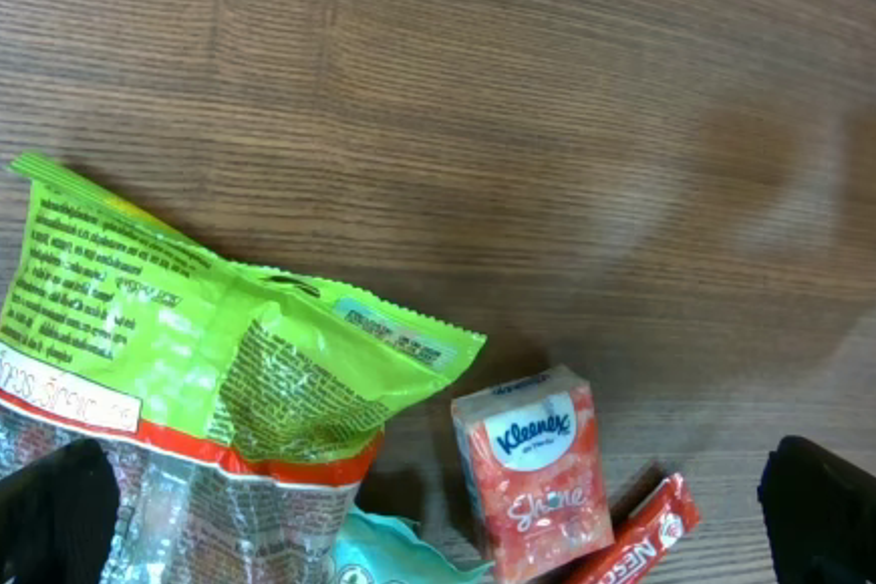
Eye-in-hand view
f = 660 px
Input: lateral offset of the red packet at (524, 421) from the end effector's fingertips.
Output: Right by 0.031 m
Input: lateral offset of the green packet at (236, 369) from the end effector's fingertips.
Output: Left by 0.058 m
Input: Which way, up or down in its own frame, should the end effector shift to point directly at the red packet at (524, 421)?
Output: Down
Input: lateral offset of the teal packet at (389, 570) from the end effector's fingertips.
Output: Left by 0.018 m
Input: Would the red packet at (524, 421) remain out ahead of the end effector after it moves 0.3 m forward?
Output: Nope
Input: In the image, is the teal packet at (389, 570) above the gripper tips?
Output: Nope
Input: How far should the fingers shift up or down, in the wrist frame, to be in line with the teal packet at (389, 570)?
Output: Down by 0.134 m
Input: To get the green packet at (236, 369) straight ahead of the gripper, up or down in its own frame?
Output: Down
